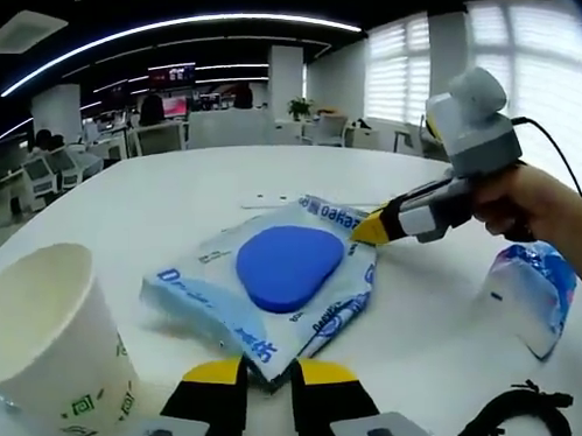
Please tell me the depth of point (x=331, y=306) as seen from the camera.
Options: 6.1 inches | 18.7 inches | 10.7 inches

6.1 inches

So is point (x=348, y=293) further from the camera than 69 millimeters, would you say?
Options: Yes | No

Yes

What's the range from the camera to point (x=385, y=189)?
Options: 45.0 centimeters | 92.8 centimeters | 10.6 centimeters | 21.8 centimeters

45.0 centimeters

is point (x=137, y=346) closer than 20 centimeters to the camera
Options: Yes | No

Yes

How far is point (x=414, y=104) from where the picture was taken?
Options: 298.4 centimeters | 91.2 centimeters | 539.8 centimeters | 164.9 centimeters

298.4 centimeters

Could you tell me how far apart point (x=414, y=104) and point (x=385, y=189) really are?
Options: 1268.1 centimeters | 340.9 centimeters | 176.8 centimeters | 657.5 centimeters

340.9 centimeters

